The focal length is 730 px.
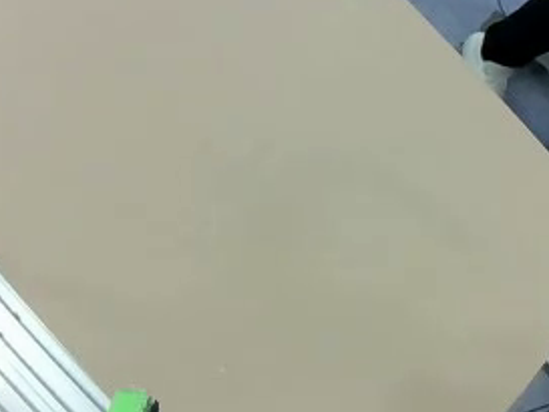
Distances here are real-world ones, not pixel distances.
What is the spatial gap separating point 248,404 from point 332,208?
23.8 centimetres

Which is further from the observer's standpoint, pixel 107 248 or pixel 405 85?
pixel 405 85

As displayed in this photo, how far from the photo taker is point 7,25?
2.598ft

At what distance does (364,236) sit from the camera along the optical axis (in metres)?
0.818

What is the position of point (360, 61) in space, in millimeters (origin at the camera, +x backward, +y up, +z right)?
(-876, 177, 104)

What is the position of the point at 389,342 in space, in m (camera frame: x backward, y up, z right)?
(-0.792, -0.152, 0.126)

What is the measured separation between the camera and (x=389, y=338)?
0.794 metres

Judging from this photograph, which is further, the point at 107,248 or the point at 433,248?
the point at 433,248

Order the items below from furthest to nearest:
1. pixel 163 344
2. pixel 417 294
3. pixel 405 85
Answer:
1. pixel 405 85
2. pixel 417 294
3. pixel 163 344

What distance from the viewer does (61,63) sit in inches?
31.23

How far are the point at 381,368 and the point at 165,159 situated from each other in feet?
1.079

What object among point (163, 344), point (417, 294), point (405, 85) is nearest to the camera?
point (163, 344)

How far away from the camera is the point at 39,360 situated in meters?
0.841

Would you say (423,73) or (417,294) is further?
(423,73)

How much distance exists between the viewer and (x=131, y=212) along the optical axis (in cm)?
76.9

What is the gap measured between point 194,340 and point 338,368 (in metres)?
0.159

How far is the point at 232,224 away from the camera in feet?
2.590

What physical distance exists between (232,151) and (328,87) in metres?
0.145

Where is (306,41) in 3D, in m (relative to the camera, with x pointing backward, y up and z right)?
(-0.866, 0.199, 0.037)

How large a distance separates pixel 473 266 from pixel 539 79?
1.364 meters

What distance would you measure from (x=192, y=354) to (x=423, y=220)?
309 millimetres

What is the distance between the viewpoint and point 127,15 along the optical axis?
82.5cm

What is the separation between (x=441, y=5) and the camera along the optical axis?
78.95 inches
